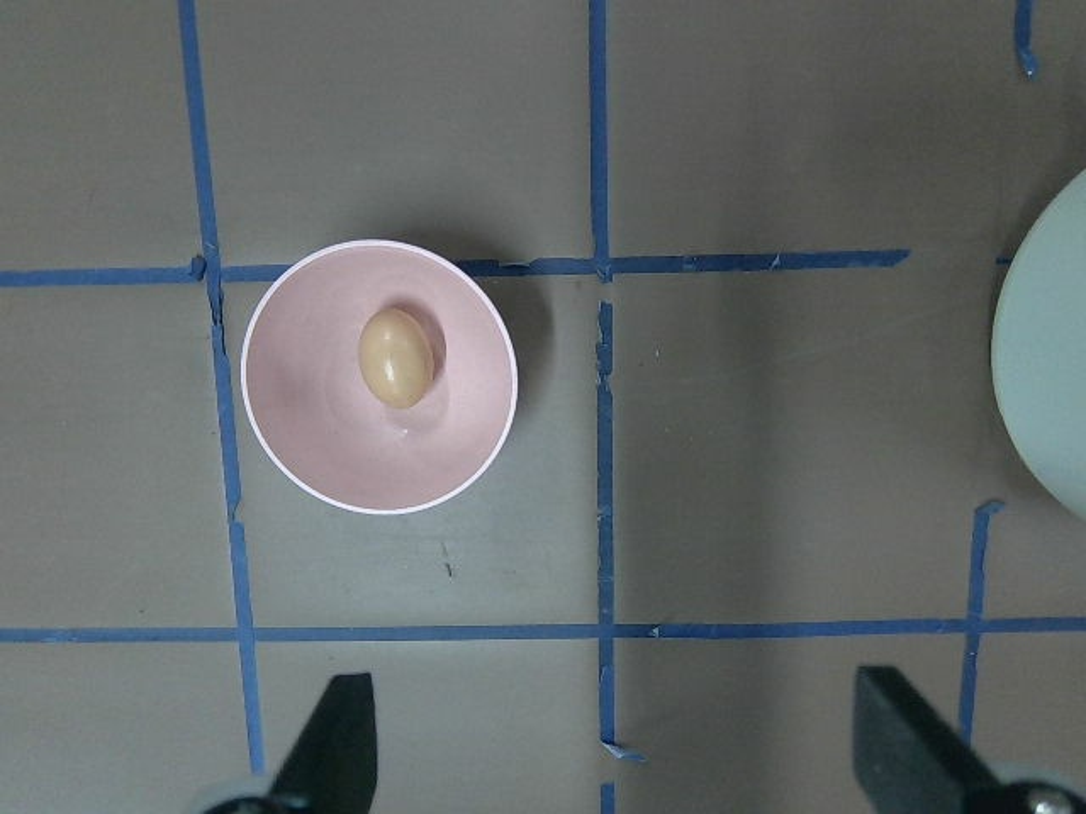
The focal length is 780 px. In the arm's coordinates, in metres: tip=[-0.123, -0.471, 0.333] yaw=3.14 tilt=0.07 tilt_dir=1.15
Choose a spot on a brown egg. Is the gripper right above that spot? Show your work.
Brown egg: pixel (396, 356)
Spot straight below the gripper: (582, 411)
Offset right in the image ~ -0.108 m
Offset up in the image ~ 0.040 m
Image right, in the arm's axes = (cos(yaw), sin(yaw)) = (cos(3.14), sin(3.14)) = (-1.000, 0.002)
Image up, in the arm's axes = (-sin(yaw), cos(yaw)) = (-0.002, -1.000)
Move = offset right * image right + offset up * image up = -0.108 * (-1.000, 0.002) + 0.040 * (-0.002, -1.000) = (0.108, -0.040) m
Goal = tip + move = (-0.123, -0.471) + (0.108, -0.040) = (-0.015, -0.511) m
Distance to move = sqrt(0.108**2 + (-0.040)**2) = 0.115 m
Lined up (within 0.02 m)? 0.115 >= 0.02, so no
